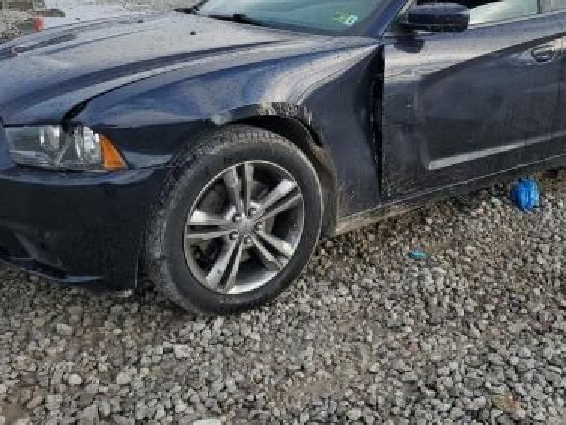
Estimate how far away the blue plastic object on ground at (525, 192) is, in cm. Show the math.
Opposite edges: (527, 177), (527, 212)
True span ~ 19.9 cm
Apparent span = 212 - 177 = 35 px
Focal length ~ 750 px
Distance from the camera = focal length * true span / apparent span = 750 * 19.9 / 35 = 426.4 cm
